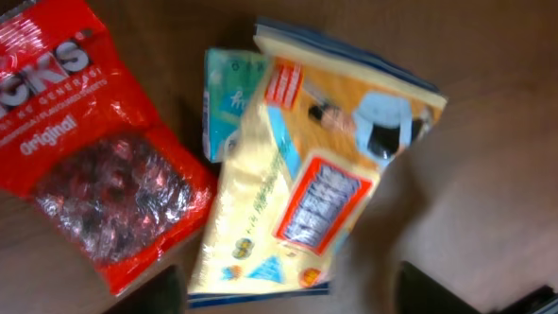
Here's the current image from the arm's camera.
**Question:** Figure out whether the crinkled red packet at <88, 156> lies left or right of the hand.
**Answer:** Left

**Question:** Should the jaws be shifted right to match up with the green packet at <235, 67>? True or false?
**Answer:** False

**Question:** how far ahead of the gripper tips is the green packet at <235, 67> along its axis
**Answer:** Approximately 14.3 cm

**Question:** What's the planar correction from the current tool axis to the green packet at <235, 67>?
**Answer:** Left 3.7 cm, up 4.4 cm

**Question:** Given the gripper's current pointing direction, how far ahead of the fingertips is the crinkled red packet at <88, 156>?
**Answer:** Approximately 9.6 cm

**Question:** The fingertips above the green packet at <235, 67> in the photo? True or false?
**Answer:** False

